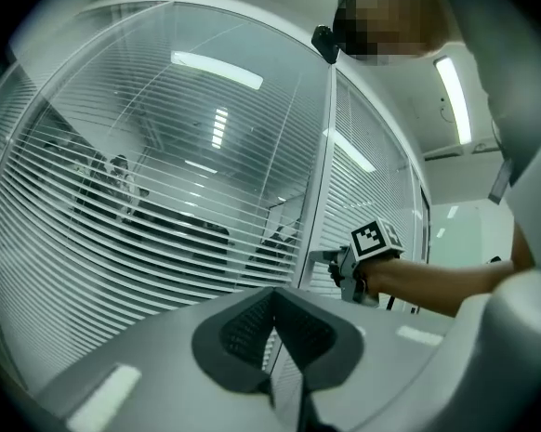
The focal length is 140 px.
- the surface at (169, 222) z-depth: 10.0in
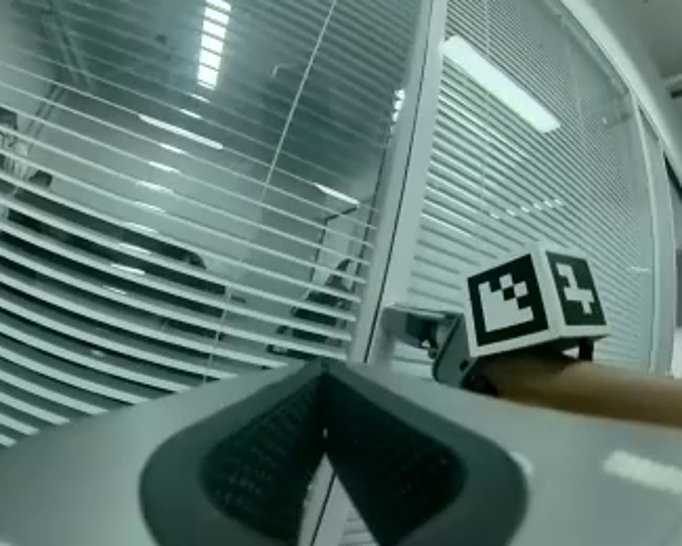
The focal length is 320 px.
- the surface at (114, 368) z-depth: 10.3in
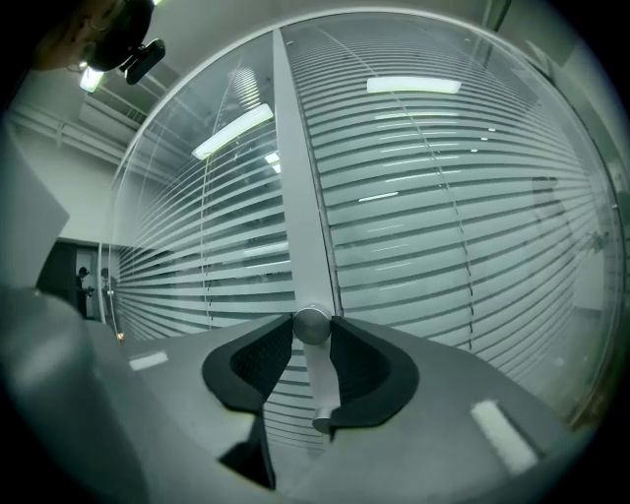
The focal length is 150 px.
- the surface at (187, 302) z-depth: 7.9in
